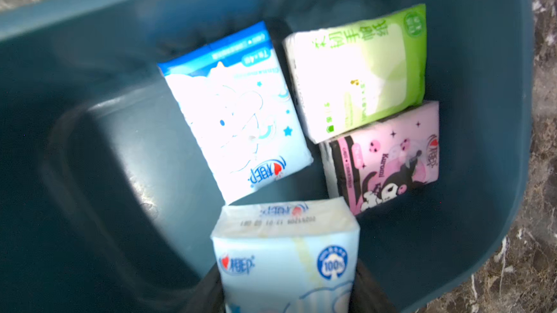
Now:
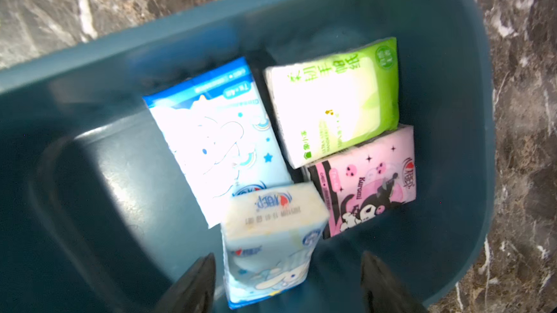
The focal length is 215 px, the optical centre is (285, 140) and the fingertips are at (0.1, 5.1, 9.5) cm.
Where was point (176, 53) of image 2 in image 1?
[191, 13]
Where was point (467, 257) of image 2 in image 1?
[491, 243]
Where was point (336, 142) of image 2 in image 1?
[360, 115]
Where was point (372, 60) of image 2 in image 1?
[401, 27]
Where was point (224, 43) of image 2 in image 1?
[242, 4]
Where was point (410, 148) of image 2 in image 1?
[435, 124]
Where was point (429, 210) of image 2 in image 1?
[452, 191]
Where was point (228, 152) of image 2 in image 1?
[247, 123]
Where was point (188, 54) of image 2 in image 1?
[205, 15]
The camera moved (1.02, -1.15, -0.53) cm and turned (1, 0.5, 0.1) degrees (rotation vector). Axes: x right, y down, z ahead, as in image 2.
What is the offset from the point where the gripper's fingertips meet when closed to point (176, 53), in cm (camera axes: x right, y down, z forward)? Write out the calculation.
In image 1: (191, 13)
Lens distortion: small
With the camera's turn undone = (191, 13) rotated by (-1, -0.5, -0.1) degrees = (190, 18)
Disparity in y = 18 − 53 = -35 px
Pixels from centre = 18 − 140 = -122 px
Depth = (focal length × move down − pixels from centre × move ahead) ÷ disparity = (215 × (-1.15) − (-122) × (-0.53)) ÷ (-35) = (-247.25 − 64.66) ÷ (-35) = -311.91 ÷ (-35) = 8.9 cm
Right of the camera ≈ -4.5 cm
Down from the camera ≈ -3.4 cm
From the fingertips = (right, down, depth) − fingertips = (-4.5, -3.4, 8.9) − (0.1, 5.1, 9.5) = (-4.6, -8.5, -0.6) cm
If I closed now, would that point be between the fingertips? no
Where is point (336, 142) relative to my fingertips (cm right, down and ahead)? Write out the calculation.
In image 1: (360, 115)
Lens distortion: small
With the camera's turn undone = (360, 115) rotated by (-1, -0.5, -0.1) degrees = (358, 119)
Disparity in y = 119 − 142 = -23 px
Pixels from centre = 119 − 140 = -21 px
Depth = (focal length × move down − pixels from centre × move ahead) ÷ disparity = (215 × (-1.15) − (-21) × (-0.53)) ÷ (-23) = (-247.25 − 11.13) ÷ (-23) = -258.38 ÷ (-23) = 11.2 cm
Right of the camera = (x − centre x) × depth ÷ focal length = (336 − 285) × 11.2 ÷ 215 = 2.7 cm
Down from the camera = (y − centre y) × depth ÷ focal length = (142 − 140) × 11.2 ÷ 215 = 0.1 cm
From the fingertips = (right, down, depth) − fingertips = (2.7, 0.1, 11.2) − (0.1, 5.1, 9.5) = (2.6, -5.0, 1.7) cm
If I closed now, would that point be between the fingertips? no
